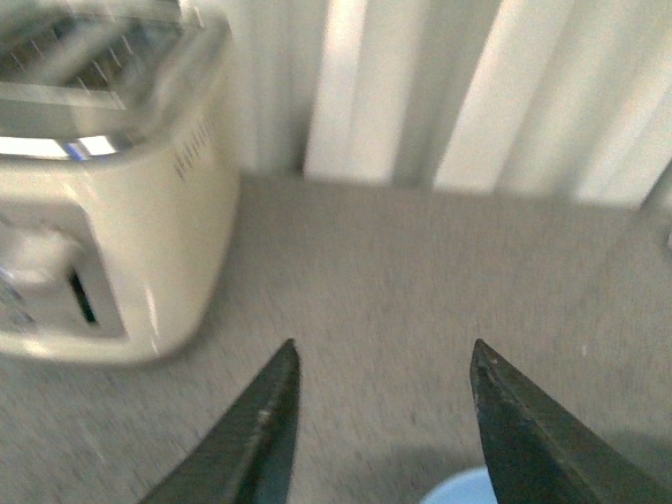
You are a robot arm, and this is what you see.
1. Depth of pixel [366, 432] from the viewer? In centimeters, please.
Depth: 32.9 cm.
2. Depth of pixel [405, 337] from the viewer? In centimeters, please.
Depth: 41.4 cm.
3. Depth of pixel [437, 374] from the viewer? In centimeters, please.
Depth: 38.2 cm.
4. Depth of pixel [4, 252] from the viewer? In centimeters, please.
Depth: 23.8 cm.
